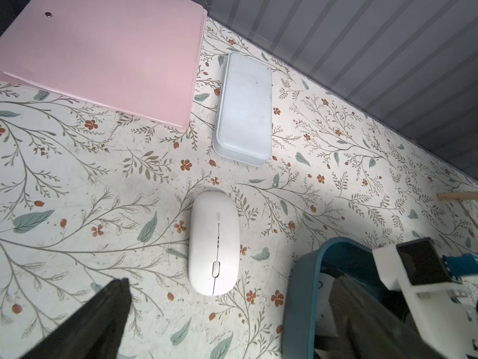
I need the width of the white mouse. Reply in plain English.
About 5.8 cm.

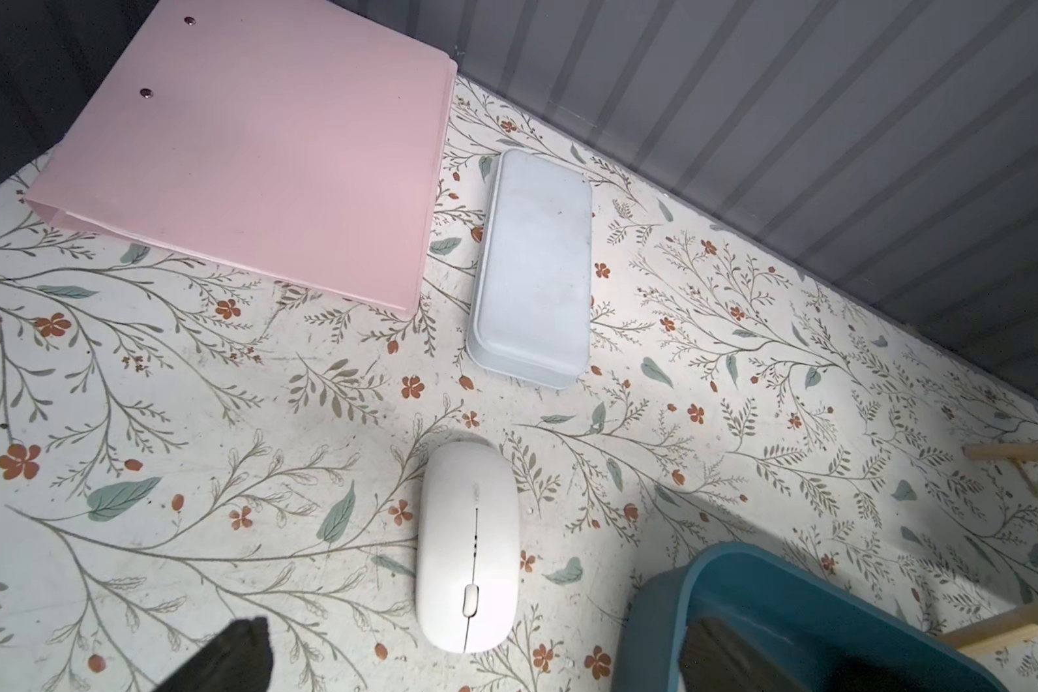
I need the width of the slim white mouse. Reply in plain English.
About 5.8 cm.

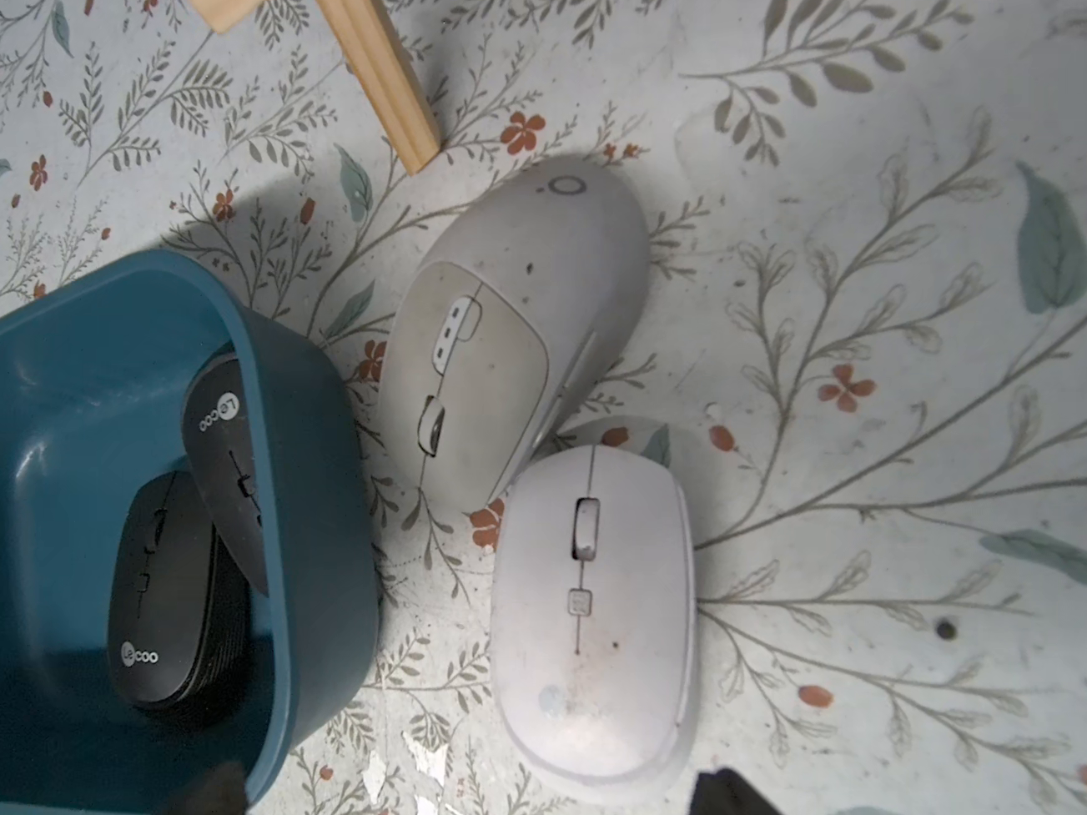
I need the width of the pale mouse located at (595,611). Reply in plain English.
About 5.6 cm.

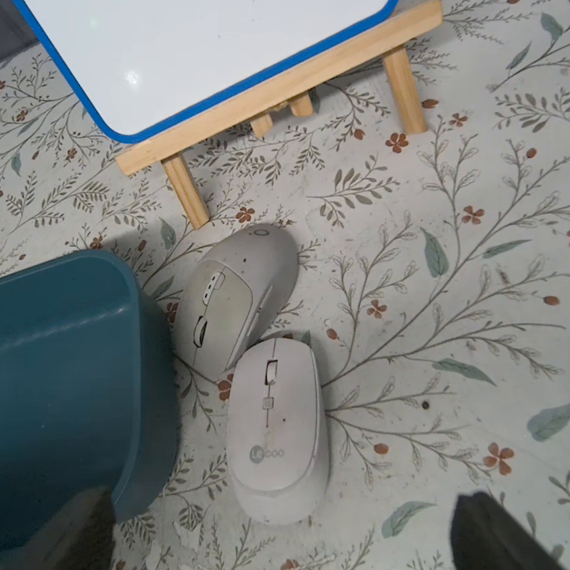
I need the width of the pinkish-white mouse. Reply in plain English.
About 5.9 cm.

